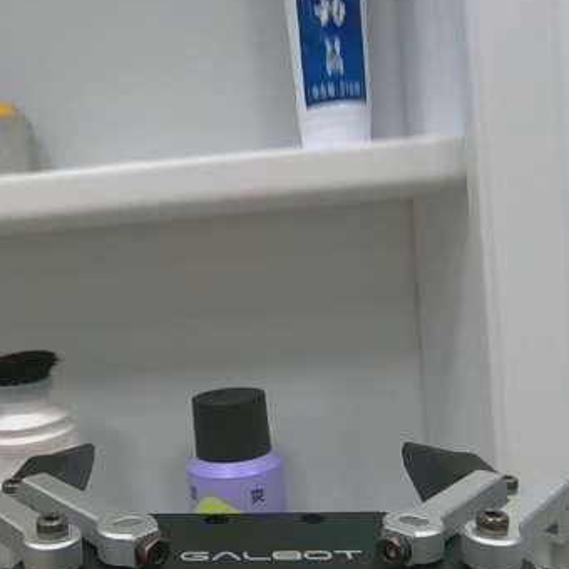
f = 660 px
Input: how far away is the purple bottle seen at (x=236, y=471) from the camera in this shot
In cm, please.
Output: It's roughly 28.5 cm from the lens.
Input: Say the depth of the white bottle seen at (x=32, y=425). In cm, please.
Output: It's about 27.9 cm away.
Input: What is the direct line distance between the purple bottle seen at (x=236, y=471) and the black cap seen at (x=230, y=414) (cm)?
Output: Estimated: 2.5 cm.
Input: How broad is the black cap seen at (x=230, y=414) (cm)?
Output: Around 3.3 cm across.
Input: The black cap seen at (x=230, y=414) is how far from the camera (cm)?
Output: Estimated at 28.7 cm.
